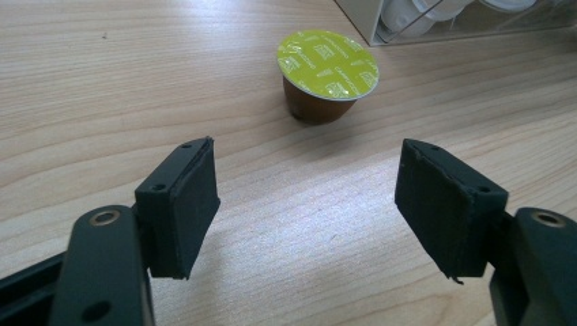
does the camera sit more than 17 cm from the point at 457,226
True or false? false
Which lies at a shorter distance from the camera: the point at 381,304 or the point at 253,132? point at 381,304
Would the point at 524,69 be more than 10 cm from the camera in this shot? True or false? true
